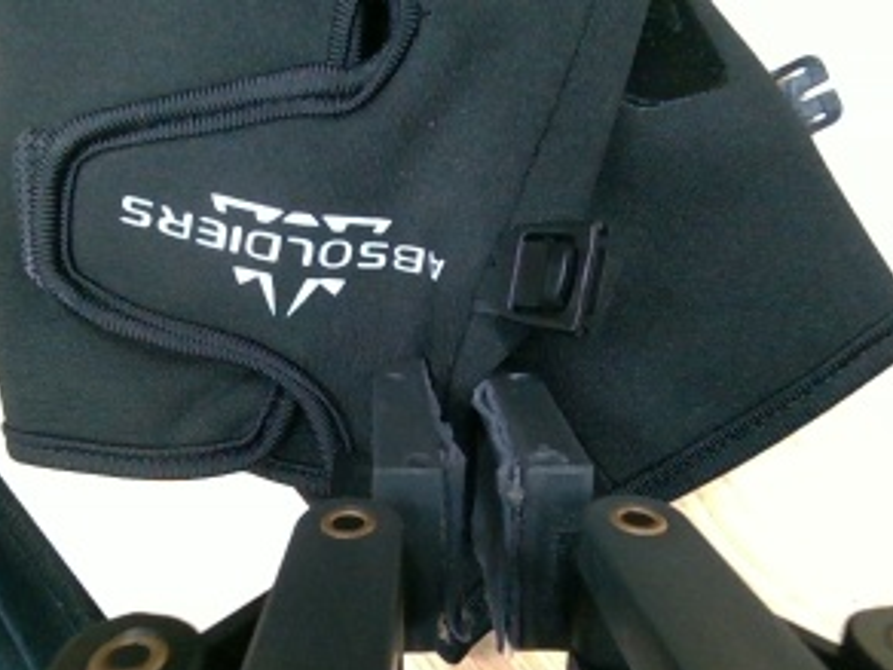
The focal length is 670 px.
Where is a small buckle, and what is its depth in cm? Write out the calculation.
Pixel: (558, 249)
Edges: (549, 326), (561, 226)
Apparent size = √((561 - 549)² + (326 - 226)²) = 101 px
Actual size ≈ 1.2 cm
Depth = focal length · actual size / apparent size = 670 · 1.2 / 101 = 8.0 cm
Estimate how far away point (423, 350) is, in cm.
8.7
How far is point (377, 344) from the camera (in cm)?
8.7
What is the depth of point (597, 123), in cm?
7.9
